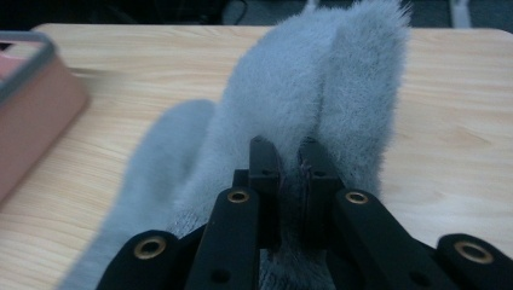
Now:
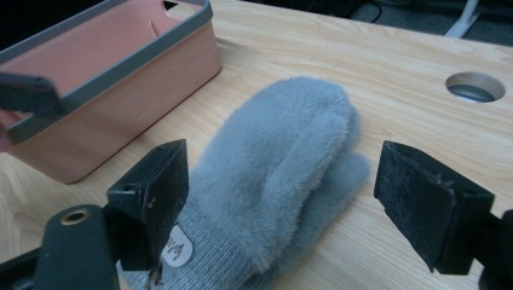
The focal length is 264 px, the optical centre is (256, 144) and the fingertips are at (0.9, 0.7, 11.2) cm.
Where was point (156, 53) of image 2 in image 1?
[1, 103]
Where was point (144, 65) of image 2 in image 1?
out of view
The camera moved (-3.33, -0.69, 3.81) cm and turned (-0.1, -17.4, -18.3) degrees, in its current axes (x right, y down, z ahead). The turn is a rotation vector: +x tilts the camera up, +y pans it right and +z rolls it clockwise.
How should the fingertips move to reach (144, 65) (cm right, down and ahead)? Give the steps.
Same point in image 1: out of view, so can't triangulate
Depth ≈ 26.9 cm
Right of the camera = (x − centre x) × depth ÷ focal length = (144 − 256) × 26.9 ÷ 264 = -11.4 cm
Down from the camera = (y − centre y) × depth ÷ focal length = (65 − 144) × 26.9 ÷ 264 = -8.0 cm
From the fingertips = (right, down, depth) − fingertips = (-11.4, -8.0, 26.9) − (0.9, 0.7, 11.2) = (-12.3, -8.7, 15.7) cm
Between the fingers? no
